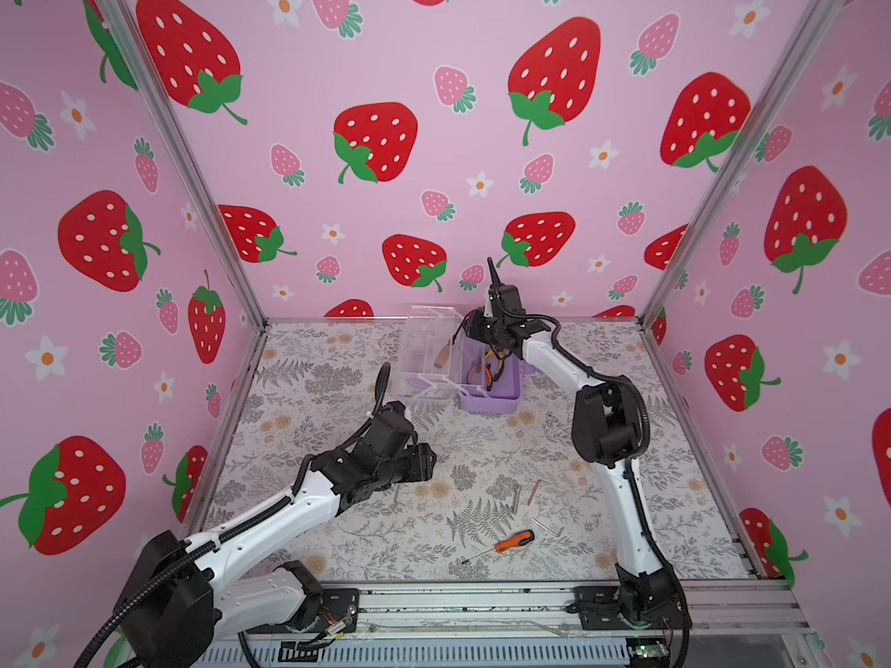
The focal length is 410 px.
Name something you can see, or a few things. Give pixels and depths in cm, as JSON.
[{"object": "red hex key", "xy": [530, 498], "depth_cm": 89.4}, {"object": "small orange handled screwdriver", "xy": [528, 535], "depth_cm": 82.5}, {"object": "silver hex key", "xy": [538, 523], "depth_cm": 85.7}]
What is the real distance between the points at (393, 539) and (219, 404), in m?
0.580
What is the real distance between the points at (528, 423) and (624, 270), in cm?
52.7
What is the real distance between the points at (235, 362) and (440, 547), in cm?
77.5
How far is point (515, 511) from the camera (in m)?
0.875
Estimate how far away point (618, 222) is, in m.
1.038
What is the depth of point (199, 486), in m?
0.961
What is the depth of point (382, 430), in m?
0.621
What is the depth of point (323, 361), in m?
1.146
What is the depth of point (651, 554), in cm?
65.6
